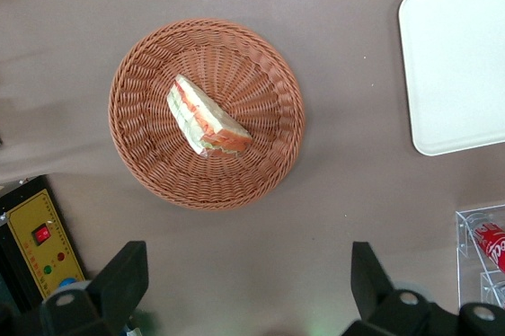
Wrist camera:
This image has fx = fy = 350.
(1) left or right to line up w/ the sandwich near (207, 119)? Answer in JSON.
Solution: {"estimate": "left"}
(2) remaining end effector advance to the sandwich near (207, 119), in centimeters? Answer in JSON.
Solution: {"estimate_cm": 30.8}
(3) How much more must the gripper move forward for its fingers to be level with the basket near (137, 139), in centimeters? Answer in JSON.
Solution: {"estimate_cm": 39.1}
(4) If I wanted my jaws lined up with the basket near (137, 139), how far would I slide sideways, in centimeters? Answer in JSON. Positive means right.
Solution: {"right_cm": -20.9}
